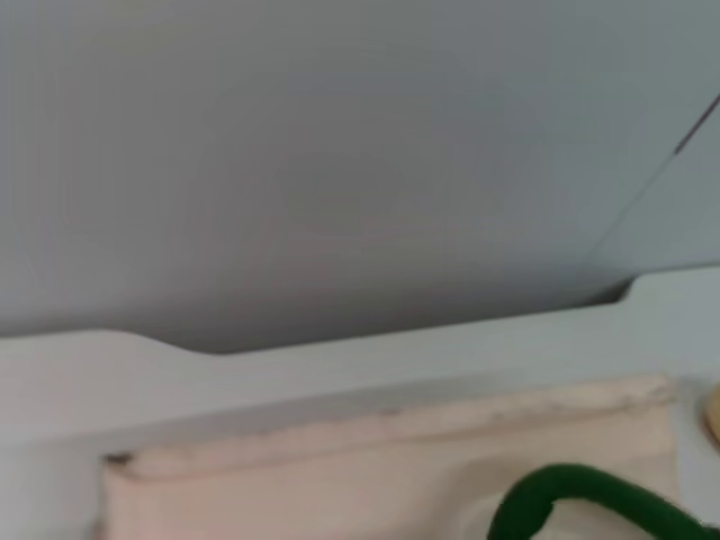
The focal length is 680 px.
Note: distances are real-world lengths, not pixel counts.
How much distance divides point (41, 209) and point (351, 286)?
19.1 centimetres

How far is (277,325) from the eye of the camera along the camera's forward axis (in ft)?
1.545

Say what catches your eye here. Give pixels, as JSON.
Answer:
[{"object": "handle", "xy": [578, 482]}]

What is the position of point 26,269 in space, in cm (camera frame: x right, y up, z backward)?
(-18.0, 0.2, -38.2)

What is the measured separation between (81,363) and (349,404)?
0.162 meters

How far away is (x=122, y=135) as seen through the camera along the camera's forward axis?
324mm

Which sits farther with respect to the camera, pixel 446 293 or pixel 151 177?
pixel 446 293

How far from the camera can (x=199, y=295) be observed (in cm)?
42.7

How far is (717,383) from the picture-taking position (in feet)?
1.523

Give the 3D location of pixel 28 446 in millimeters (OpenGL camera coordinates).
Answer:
(-177, -95, -379)

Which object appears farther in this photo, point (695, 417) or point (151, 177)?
point (695, 417)

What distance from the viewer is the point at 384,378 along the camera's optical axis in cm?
43.0

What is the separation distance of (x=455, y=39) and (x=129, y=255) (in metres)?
0.211

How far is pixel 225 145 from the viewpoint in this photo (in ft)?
1.112

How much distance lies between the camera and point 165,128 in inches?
12.83

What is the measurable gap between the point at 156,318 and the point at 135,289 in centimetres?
3.4

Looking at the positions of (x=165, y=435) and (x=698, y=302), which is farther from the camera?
(x=698, y=302)

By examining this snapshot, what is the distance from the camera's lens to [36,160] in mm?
326
